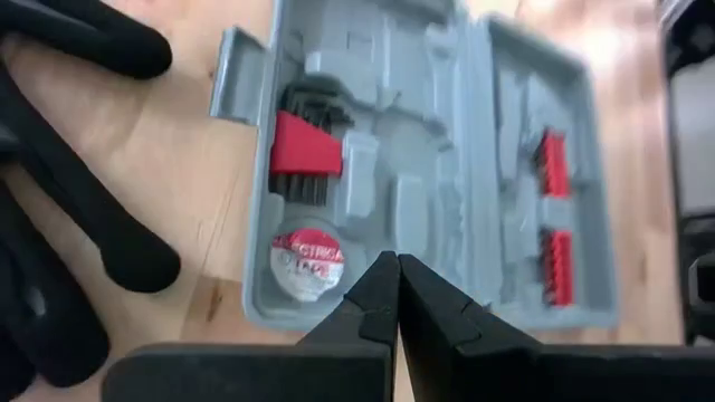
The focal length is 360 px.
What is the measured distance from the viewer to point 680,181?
1.223ft

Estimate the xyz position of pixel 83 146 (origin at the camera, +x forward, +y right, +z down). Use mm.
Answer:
(143, -111, -23)

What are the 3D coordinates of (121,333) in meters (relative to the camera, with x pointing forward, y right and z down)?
(0.138, -0.092, 0.050)

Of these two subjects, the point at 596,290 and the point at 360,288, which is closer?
the point at 360,288

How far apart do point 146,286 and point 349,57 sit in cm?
14.5

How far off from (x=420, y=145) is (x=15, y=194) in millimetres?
181

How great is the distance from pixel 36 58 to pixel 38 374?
0.391ft

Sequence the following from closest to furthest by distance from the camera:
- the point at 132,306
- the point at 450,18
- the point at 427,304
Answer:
the point at 427,304 < the point at 132,306 < the point at 450,18

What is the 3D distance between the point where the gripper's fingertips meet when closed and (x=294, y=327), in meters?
0.07

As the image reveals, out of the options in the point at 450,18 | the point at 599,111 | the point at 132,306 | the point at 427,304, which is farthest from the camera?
the point at 599,111

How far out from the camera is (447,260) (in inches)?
7.75

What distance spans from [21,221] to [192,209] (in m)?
0.06

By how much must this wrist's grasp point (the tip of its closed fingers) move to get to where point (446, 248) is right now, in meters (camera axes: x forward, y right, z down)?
(0.089, 0.037, 0.005)

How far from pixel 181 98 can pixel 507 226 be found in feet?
0.63

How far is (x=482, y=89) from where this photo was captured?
0.749ft

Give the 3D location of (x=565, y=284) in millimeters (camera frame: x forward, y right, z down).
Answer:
(231, 132, 51)

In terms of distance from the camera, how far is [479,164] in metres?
0.22

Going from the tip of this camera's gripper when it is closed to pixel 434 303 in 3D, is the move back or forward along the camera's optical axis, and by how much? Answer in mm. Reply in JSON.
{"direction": "back", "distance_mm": 38}

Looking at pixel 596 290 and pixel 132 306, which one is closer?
pixel 132 306

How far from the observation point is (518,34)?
0.25 metres

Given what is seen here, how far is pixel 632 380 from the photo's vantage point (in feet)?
0.12

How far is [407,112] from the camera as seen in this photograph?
0.21m

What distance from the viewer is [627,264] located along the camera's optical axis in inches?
11.92

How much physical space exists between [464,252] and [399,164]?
6.1cm

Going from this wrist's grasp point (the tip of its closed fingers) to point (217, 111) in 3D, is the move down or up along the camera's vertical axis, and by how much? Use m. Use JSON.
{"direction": "up", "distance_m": 0.060}

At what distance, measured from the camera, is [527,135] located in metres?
0.24

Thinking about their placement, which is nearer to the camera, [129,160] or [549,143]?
[129,160]
